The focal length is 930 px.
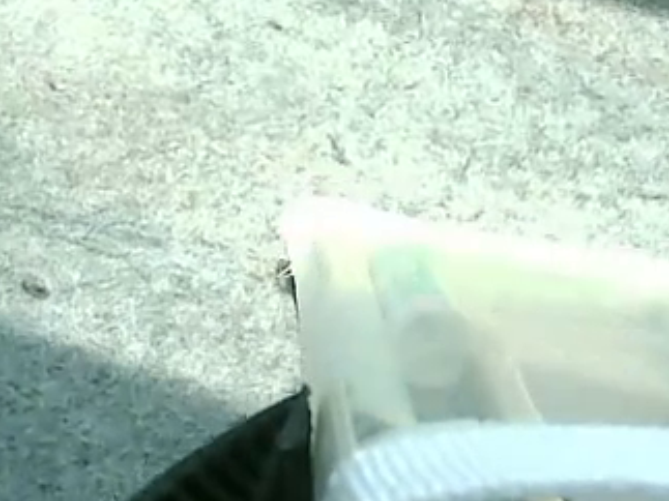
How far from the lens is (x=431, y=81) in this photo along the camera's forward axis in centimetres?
33.1

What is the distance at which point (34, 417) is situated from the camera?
28.5 cm

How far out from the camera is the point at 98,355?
0.961ft

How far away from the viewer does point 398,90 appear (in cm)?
33.0

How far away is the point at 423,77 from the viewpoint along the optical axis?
0.332m

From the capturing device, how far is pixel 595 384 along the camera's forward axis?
0.840ft

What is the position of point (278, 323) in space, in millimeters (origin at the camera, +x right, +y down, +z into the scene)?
(-18, 23, 297)

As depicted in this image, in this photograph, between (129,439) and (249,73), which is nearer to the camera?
(129,439)

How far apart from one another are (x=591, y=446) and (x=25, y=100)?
26.8 cm

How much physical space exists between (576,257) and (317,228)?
0.275 feet

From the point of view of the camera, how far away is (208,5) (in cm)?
34.2

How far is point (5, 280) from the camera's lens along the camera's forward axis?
0.990ft

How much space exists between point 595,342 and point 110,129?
0.175m

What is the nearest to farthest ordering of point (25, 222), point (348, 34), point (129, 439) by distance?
point (129, 439) < point (25, 222) < point (348, 34)

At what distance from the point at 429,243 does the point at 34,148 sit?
137 mm

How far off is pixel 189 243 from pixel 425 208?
0.259ft

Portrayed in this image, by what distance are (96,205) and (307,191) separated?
70mm

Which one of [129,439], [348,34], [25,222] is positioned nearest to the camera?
[129,439]

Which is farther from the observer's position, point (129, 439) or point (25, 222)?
point (25, 222)

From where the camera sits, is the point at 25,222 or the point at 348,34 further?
the point at 348,34

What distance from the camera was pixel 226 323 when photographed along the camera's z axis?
0.297 metres

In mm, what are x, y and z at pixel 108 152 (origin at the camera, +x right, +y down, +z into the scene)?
(-77, -33, 320)

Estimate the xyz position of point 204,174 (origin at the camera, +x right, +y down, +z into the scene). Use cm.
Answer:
(-4.4, -2.5, 31.7)
